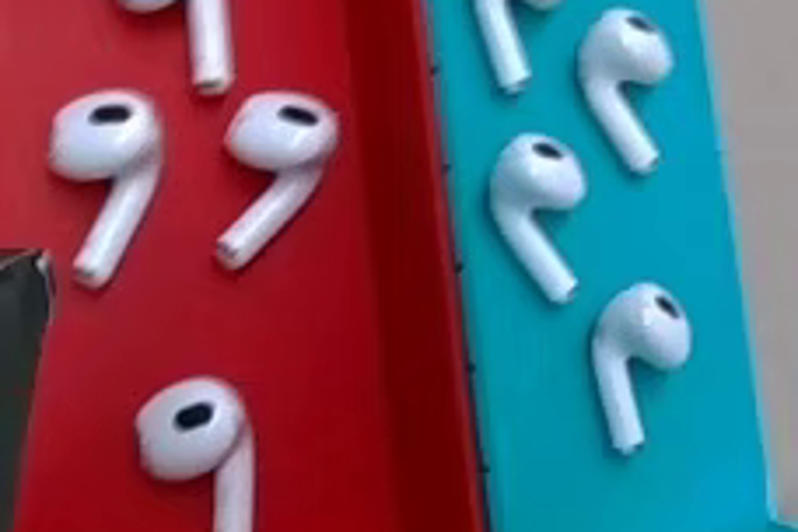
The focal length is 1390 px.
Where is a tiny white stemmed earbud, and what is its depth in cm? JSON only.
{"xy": [190, 428], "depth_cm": 21.7}
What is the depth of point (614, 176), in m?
0.256
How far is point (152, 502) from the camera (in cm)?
21.9
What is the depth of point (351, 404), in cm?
23.3
